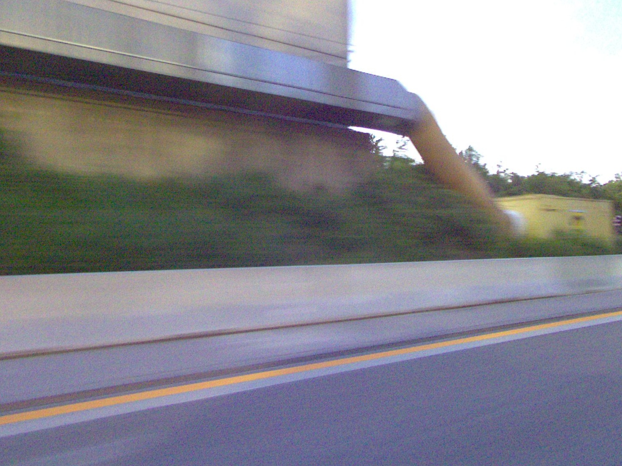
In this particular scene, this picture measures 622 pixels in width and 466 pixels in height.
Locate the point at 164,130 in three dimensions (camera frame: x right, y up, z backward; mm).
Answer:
(-3876, 2627, -11322)

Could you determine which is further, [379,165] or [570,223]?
[570,223]

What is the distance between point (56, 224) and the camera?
7444 mm

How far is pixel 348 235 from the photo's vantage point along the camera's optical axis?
10.2m

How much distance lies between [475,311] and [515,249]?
27.0 feet

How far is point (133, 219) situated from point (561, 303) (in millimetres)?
8220

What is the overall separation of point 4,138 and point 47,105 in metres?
1.69

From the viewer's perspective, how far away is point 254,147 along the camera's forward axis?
12568mm

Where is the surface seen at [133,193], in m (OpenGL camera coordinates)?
(-3.85, 0.84, -9.26)

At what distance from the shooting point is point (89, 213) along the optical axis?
757cm

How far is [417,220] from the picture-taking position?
11599 mm

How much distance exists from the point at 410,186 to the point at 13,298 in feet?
41.9

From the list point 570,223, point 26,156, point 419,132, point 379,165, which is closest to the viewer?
point 26,156

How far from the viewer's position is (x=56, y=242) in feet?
23.3

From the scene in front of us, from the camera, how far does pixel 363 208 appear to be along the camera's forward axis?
11.4 meters

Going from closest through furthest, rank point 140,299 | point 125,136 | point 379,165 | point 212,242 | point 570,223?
point 140,299
point 212,242
point 125,136
point 379,165
point 570,223

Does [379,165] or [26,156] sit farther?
[379,165]

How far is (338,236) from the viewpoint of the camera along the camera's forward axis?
10066 millimetres

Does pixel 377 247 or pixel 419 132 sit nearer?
pixel 377 247

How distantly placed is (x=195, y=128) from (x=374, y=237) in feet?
18.7

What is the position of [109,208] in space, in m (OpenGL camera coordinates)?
(-3.77, 0.45, -8.02)

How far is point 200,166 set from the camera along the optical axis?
38.7 ft

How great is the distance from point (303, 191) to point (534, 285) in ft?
18.9
